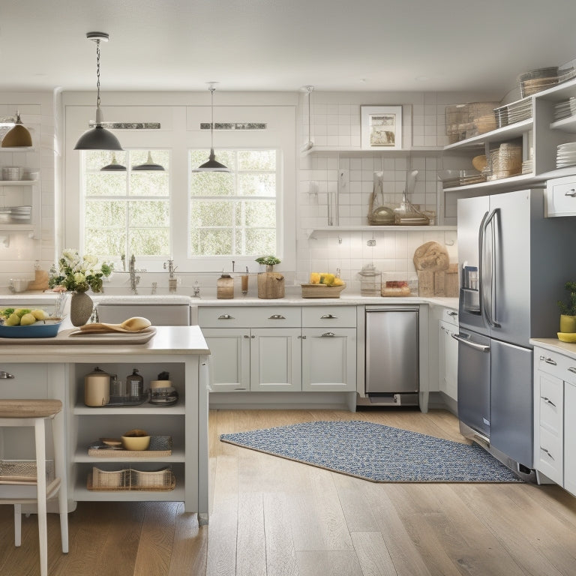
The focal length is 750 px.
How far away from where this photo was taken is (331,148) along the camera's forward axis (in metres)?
6.59

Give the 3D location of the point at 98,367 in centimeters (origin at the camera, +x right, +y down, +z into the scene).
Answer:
(-98, 41, 386)

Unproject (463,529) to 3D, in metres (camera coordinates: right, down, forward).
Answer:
(0.85, 1.18, 3.65)

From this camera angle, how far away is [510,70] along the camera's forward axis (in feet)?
19.4

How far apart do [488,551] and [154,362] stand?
1798 millimetres

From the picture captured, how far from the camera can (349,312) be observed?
631 centimetres

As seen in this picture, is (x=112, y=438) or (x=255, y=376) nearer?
(x=112, y=438)

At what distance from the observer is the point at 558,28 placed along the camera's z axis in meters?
4.76

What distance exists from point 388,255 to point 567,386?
3.26m

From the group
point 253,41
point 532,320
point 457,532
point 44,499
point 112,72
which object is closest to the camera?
point 44,499

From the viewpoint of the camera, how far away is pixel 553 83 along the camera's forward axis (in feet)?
15.6

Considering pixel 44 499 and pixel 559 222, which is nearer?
pixel 44 499

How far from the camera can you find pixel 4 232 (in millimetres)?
6680

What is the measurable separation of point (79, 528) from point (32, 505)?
0.25 m

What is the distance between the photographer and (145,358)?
3629 millimetres

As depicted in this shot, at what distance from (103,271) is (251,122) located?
3.10 metres

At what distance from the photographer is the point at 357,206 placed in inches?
271

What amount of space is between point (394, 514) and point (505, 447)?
3.55 ft

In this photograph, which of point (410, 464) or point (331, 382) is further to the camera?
point (331, 382)

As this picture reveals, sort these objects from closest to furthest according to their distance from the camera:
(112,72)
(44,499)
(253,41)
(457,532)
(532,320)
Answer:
(44,499) → (457,532) → (532,320) → (253,41) → (112,72)

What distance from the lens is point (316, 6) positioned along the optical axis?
430 centimetres

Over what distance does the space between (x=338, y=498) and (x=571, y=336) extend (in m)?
1.54

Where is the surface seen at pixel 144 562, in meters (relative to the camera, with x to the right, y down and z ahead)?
(-0.62, 1.19, 3.25)
